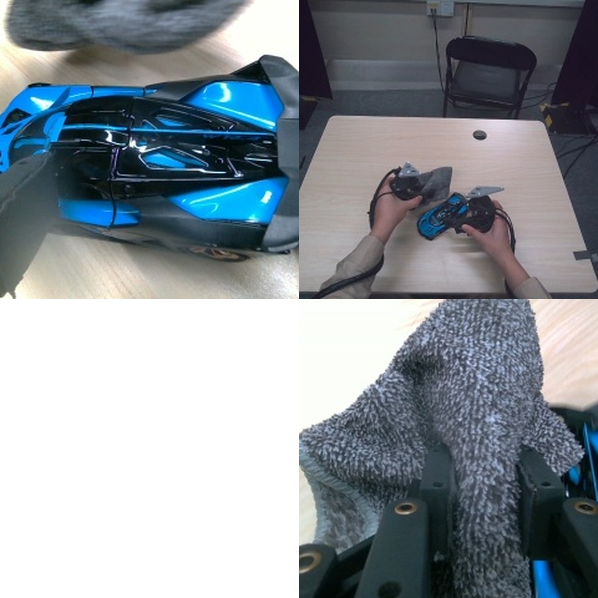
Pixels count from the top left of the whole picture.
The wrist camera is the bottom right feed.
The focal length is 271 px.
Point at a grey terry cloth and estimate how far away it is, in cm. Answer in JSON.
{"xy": [465, 405], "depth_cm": 8.8}
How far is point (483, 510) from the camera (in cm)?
7.6
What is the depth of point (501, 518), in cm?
7.7
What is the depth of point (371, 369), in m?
0.214
